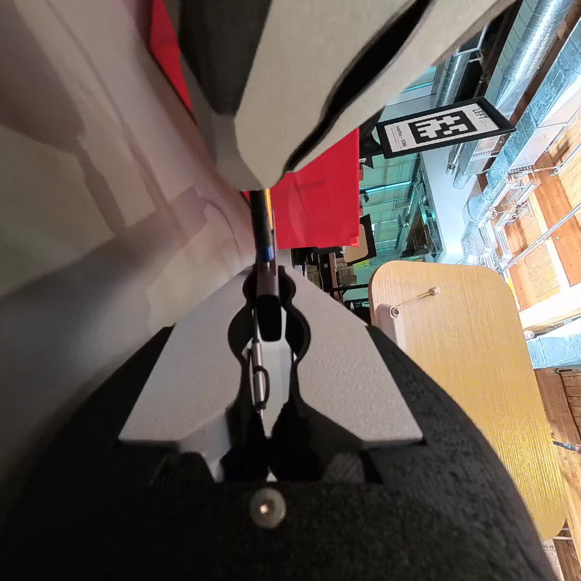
Hey, which is nearer the camera, the spot at (x=9, y=482) or the spot at (x=122, y=104)?
Answer:
The spot at (x=9, y=482).
in the picture how much farther away the spot at (x=515, y=372) is than the spot at (x=66, y=267)
Use meters.
Answer:
0.330 metres.
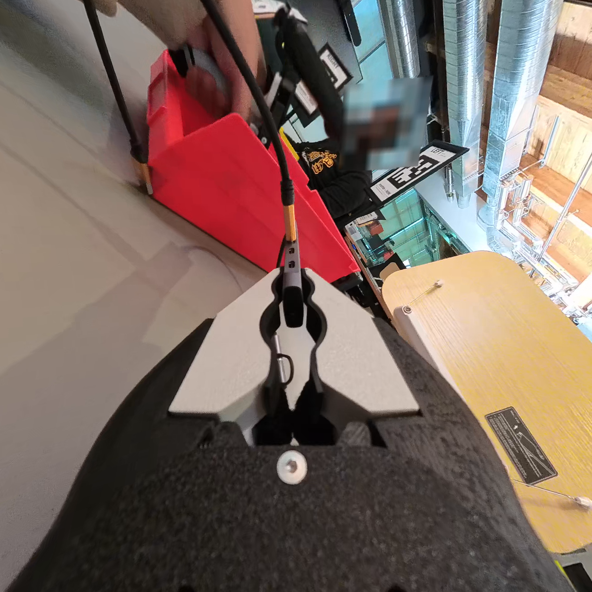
Hey, which is nearer the camera, the spot at (x=500, y=115) or the spot at (x=103, y=363)?
Answer:
The spot at (x=103, y=363).
in the picture how much farther away the spot at (x=328, y=5) is than the spot at (x=274, y=226)
Use meters.
Answer:
2.458 metres.
